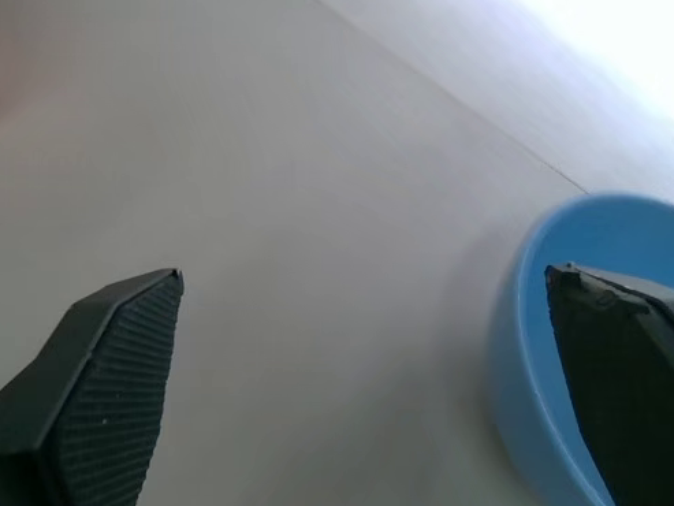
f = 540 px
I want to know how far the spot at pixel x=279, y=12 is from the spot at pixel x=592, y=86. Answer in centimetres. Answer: Around 20 cm.
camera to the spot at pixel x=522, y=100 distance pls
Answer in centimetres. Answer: The camera is 30 cm from the spot at pixel x=522, y=100.
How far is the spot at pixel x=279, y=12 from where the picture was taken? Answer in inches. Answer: Roughly 11 in.
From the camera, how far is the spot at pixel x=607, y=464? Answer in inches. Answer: Its depth is about 3 in.
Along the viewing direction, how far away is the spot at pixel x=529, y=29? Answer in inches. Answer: Roughly 13 in from the viewpoint.
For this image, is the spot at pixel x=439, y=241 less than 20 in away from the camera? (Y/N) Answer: Y.
